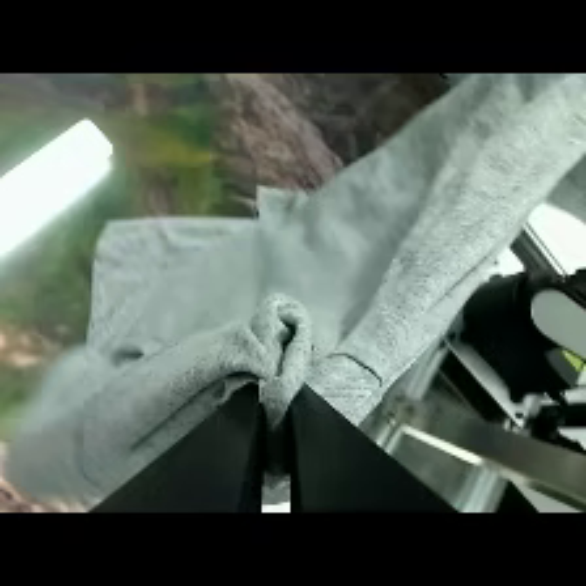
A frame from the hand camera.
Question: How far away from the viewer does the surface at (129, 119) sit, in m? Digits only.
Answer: 0.573

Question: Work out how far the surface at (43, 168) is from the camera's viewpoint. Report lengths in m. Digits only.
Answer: 0.522

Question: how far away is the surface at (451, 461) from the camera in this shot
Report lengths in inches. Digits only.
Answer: 27.1

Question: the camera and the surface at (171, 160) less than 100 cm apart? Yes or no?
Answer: yes

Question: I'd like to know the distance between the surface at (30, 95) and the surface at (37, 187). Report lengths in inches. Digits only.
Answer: 3.1

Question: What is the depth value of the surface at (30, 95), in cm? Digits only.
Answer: 52.5

